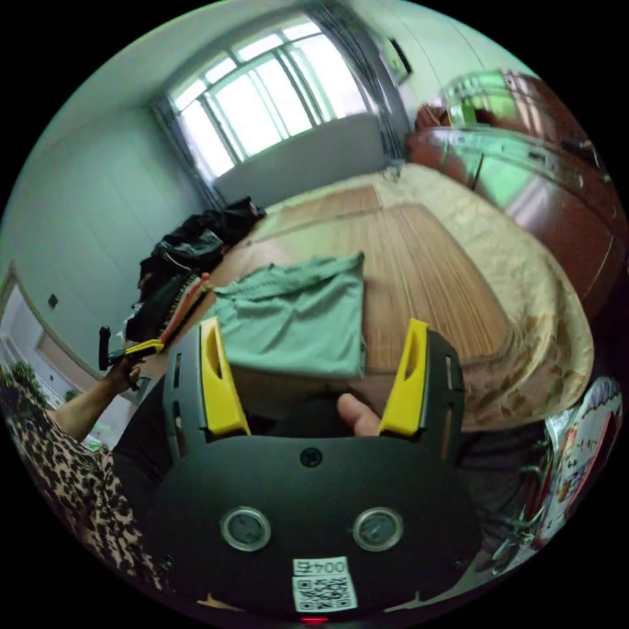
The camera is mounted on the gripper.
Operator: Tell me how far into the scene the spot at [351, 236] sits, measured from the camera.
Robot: 68.5 centimetres.
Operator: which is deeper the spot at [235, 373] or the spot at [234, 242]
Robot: The spot at [234, 242].
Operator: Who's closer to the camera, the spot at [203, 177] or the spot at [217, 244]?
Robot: The spot at [217, 244].
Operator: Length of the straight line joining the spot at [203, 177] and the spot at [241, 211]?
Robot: 188.2 centimetres.
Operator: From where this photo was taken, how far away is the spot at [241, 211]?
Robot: 130.1 centimetres.
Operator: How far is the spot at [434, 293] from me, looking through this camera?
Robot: 36.5 centimetres.
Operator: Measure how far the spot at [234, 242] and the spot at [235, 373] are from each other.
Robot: 112.9 centimetres.
